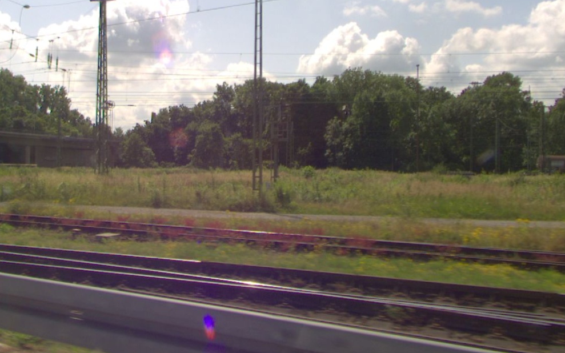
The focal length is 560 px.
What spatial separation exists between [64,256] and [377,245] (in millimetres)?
6998

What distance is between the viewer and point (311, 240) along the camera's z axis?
12.9m

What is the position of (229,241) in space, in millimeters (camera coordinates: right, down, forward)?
(-1183, 1371, 12283)

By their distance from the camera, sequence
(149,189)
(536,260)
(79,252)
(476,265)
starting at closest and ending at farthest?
(79,252), (476,265), (536,260), (149,189)

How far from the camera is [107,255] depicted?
9.79m

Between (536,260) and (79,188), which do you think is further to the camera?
(79,188)

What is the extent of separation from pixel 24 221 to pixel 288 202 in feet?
35.8

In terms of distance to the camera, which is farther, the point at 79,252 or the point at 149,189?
the point at 149,189

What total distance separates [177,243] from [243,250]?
5.22 feet

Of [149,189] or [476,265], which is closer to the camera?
[476,265]

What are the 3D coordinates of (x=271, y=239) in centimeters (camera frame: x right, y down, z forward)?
(-29, 137, 1293)

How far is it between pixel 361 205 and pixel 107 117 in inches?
966

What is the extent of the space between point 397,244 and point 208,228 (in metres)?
4.80

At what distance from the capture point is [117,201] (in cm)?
2433

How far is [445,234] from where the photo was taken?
14.4m

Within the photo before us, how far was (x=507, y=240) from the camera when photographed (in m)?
13.4

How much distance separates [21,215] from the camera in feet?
56.9

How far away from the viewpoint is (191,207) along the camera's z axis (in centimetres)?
2310

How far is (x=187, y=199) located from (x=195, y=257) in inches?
534

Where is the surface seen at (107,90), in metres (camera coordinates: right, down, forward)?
(-13.57, -6.40, 41.84)

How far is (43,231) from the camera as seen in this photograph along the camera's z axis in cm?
1389

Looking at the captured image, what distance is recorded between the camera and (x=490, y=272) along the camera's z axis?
10.1m

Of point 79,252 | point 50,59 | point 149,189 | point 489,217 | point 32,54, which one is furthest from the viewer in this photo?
point 50,59
